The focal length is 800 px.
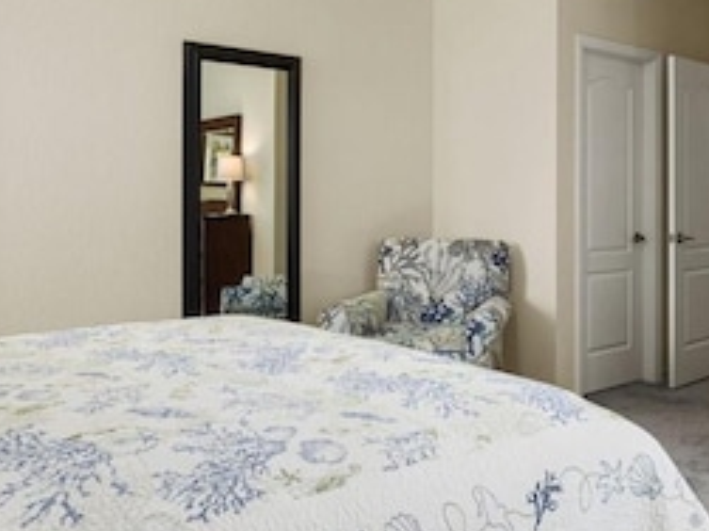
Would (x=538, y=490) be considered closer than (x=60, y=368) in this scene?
Yes

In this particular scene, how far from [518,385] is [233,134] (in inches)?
115

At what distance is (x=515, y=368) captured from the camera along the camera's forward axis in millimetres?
4577

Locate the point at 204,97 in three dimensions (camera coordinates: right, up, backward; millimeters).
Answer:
(-733, 862, -4113)

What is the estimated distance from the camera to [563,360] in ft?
14.4

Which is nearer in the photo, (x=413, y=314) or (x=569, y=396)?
(x=569, y=396)

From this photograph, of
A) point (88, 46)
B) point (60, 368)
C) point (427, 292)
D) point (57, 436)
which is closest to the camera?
point (57, 436)

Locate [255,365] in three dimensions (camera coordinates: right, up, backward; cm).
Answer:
(-21, -22, -187)

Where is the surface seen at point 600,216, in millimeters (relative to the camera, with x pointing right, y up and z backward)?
(1454, 295, -4548)

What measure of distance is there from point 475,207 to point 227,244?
1465 millimetres

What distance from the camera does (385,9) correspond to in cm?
469

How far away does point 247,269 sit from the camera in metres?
4.31

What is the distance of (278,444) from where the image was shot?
50.7 inches

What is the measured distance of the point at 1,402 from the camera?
1.63 metres

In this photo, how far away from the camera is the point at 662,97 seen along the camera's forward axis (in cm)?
476

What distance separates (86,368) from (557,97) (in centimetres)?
306

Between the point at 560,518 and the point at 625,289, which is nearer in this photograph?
the point at 560,518

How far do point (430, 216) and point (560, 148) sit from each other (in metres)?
1.04

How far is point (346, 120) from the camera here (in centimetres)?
457

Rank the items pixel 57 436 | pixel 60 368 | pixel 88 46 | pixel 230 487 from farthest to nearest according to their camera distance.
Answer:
1. pixel 88 46
2. pixel 60 368
3. pixel 57 436
4. pixel 230 487

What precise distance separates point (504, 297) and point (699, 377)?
1647 millimetres

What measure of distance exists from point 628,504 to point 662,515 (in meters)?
0.07

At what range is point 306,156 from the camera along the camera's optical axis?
444cm
